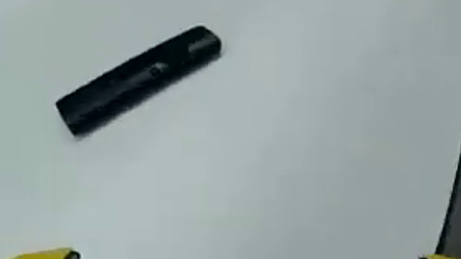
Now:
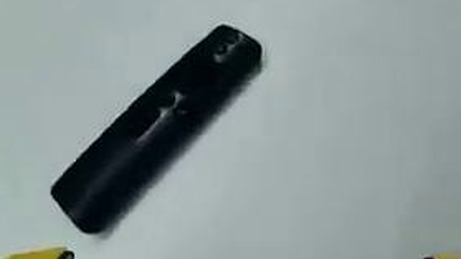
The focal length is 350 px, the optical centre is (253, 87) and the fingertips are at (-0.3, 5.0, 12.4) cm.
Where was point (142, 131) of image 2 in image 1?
[131, 76]
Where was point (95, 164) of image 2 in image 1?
[91, 93]
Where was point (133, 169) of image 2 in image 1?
[116, 98]
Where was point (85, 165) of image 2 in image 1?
[84, 93]
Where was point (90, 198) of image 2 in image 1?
[82, 113]
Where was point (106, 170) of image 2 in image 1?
[98, 98]
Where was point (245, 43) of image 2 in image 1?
[213, 41]
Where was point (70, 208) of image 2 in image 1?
[67, 116]
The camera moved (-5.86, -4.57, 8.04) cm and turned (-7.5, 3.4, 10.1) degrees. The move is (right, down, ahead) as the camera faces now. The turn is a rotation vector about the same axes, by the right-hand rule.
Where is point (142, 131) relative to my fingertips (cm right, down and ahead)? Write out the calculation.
Same point in image 1: (131, 76)
Lens distortion: small
Corrected for the turn = (131, 76) rotated by (7.5, -3.4, -10.1) degrees = (102, 53)
Disparity in y = 53 − 131 = -78 px
Pixels from centre = 53 − 87 = -34 px
Depth = (focal length × move down − pixels from centre × move ahead) ÷ disparity = (350 × (-4.57) − (-34) × 8.04) ÷ (-78) = (-1599.5 − (-273.36)) ÷ (-78) = -1326.14 ÷ (-78) = 17.0 cm
Right of the camera ≈ -5.6 cm
Down from the camera ≈ 2.2 cm
From the fingertips = (right, down, depth) − fingertips = (-5.6, 2.2, 17.0) − (-0.3, 5.0, 12.4) = (-5.3, -2.8, 4.6) cm
Between the fingers? no
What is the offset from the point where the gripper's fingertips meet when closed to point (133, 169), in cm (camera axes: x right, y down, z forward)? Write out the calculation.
Same point in image 1: (116, 98)
Lens distortion: small
Corrected for the turn = (116, 98) rotated by (7.5, -3.4, -10.1) degrees = (92, 78)
Disparity in y = 78 − 169 = -91 px
Pixels from centre = 78 − 87 = -9 px
Depth = (focal length × move down − pixels from centre × move ahead) ÷ disparity = (350 × (-4.57) − (-9) × 8.04) ÷ (-91) = (-1599.5 − (-72.36)) ÷ (-91) = -1527.14 ÷ (-91) = 16.8 cm
Right of the camera ≈ -6.1 cm
Down from the camera ≈ 4.2 cm
From the fingertips = (right, down, depth) − fingertips = (-6.1, 4.2, 16.8) − (-0.3, 5.0, 12.4) = (-5.8, -0.8, 4.4) cm
Between the fingers? no
